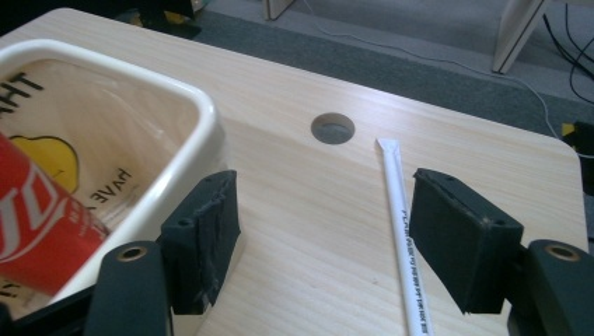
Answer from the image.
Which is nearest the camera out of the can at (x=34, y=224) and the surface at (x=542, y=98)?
can at (x=34, y=224)
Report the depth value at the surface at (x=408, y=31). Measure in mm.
1575
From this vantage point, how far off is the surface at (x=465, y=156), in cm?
32.0
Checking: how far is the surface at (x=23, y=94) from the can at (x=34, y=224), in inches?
3.7
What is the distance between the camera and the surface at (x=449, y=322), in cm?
22.9
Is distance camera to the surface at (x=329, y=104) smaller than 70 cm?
yes
